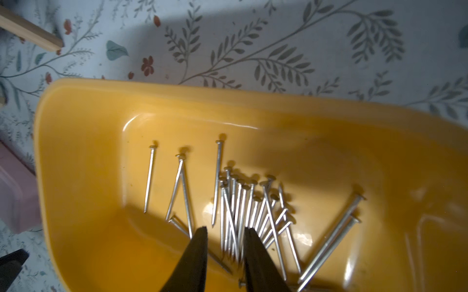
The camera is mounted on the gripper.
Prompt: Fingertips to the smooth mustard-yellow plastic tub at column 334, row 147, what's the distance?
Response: 8.3 cm

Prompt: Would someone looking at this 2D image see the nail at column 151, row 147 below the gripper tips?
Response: no

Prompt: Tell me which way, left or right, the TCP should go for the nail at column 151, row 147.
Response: left

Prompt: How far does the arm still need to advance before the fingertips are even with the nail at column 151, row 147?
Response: 7.5 cm

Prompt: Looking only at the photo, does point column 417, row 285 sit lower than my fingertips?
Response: yes

